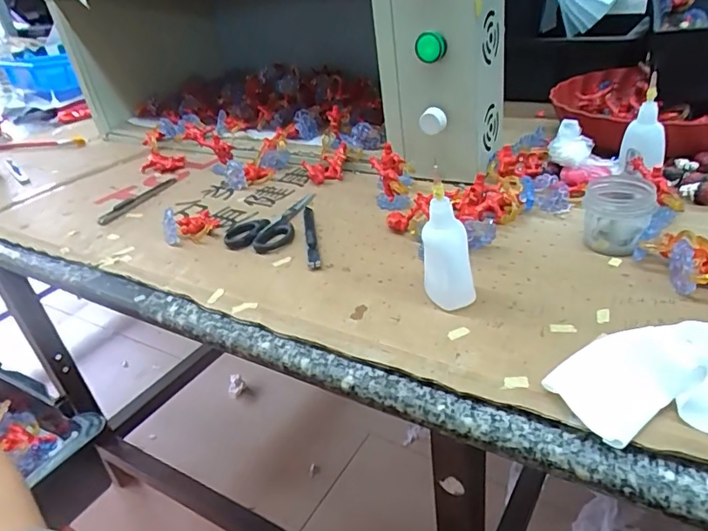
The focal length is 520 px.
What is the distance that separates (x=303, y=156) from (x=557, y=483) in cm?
79.1

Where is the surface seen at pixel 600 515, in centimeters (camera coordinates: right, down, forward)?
(45.0, 45.7, 91.6)

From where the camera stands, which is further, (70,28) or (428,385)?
(70,28)

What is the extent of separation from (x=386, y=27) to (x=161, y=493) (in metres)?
0.984

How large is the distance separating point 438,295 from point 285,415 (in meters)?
1.064

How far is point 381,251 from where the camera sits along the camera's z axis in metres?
0.457

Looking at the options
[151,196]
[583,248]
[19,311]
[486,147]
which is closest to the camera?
[583,248]

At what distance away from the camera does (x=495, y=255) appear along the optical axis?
42.7 centimetres

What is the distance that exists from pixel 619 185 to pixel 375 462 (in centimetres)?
92.9

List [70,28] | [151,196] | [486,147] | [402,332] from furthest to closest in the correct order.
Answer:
1. [70,28]
2. [151,196]
3. [486,147]
4. [402,332]

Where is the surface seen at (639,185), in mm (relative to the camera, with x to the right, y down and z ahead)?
(232, -64, 405)

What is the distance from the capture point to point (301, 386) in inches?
53.45

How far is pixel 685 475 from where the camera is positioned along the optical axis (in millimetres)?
243

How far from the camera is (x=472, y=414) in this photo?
0.296 m

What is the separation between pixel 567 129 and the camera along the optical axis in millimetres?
517

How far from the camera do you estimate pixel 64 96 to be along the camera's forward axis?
1370mm

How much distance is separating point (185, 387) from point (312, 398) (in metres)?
0.365

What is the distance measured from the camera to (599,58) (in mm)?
751

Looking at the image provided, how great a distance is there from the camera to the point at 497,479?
1.047 m

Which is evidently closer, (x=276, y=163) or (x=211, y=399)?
(x=276, y=163)

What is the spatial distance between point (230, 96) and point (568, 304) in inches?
29.37

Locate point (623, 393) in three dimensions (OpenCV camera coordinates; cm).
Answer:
(14.6, 7.0, 27.1)

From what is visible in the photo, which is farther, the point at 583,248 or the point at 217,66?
the point at 217,66
